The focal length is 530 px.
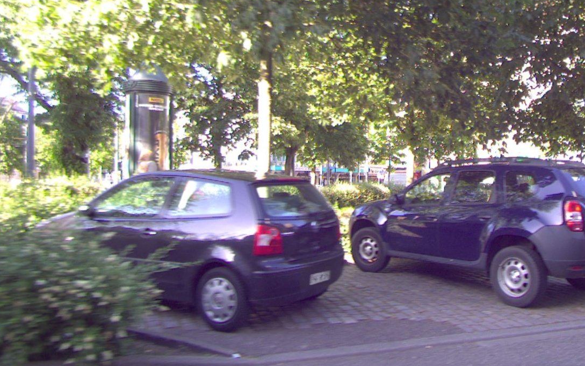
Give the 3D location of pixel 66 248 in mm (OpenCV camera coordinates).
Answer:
(-1712, 483, 4367)

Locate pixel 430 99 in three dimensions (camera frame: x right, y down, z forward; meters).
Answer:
(2.51, -1.46, 9.32)

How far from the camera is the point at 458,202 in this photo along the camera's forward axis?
21.7ft

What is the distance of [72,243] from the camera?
451 cm

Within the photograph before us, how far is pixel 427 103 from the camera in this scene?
32.2ft

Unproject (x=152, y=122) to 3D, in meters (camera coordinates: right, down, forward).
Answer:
(-4.49, -1.91, 18.04)

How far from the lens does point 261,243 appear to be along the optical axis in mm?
4657

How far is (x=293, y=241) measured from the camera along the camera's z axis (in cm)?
502

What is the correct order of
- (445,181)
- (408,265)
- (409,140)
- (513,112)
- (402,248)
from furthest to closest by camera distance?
(409,140)
(513,112)
(408,265)
(402,248)
(445,181)

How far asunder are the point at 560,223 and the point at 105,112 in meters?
38.2

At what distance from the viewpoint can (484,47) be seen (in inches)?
282

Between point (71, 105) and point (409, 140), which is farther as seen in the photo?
point (71, 105)

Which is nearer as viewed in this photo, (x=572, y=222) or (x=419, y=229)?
(x=572, y=222)

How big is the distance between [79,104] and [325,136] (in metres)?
18.1

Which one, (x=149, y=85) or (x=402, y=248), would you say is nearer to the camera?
(x=402, y=248)

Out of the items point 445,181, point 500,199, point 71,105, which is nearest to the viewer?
point 500,199

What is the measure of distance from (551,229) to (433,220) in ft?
5.59

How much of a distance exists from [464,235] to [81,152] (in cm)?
3148

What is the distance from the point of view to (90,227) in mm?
4466

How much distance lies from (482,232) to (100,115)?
116 ft

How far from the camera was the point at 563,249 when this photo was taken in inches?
209

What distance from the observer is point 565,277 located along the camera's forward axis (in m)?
6.85

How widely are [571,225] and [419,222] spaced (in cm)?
215
